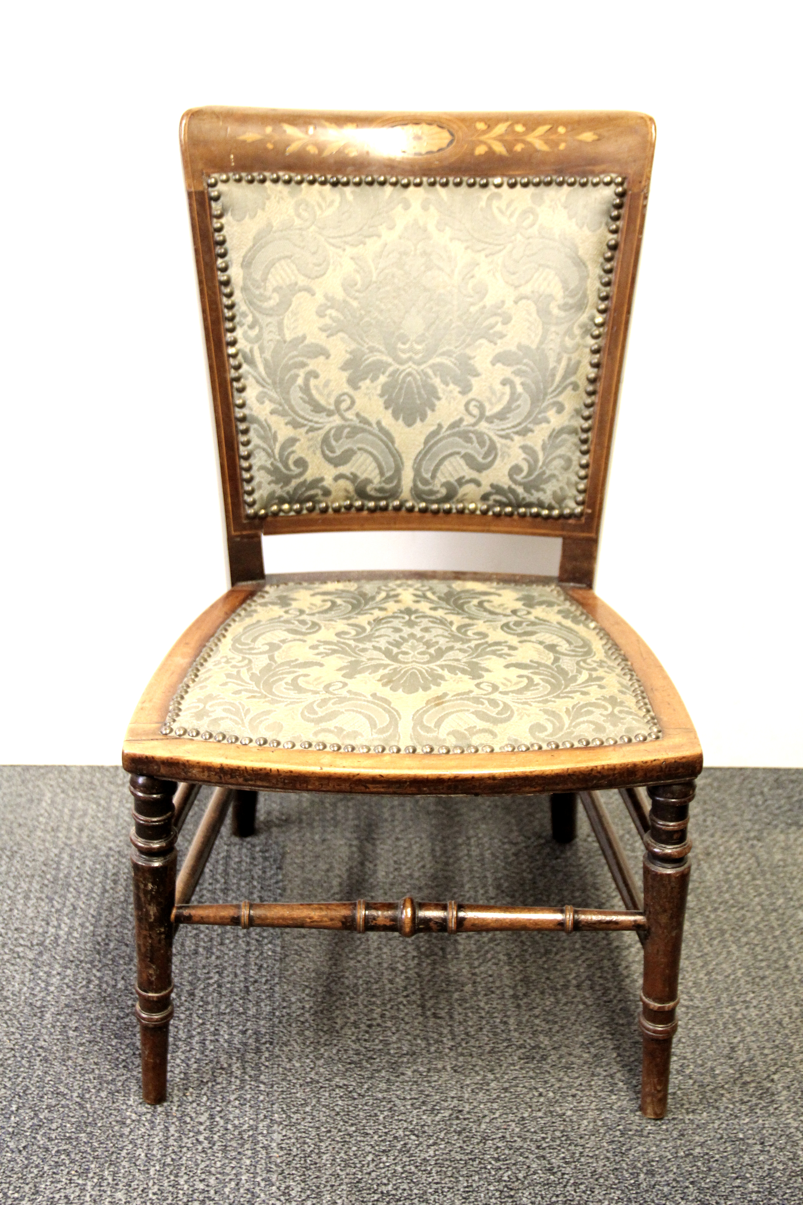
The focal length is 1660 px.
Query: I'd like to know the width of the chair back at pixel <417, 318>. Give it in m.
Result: About 0.345 metres across.
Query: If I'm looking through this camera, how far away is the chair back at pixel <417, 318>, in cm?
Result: The chair back at pixel <417, 318> sits about 136.3 centimetres away.
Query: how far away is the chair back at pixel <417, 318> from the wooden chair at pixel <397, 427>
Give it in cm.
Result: Best guess: 9.2 centimetres.
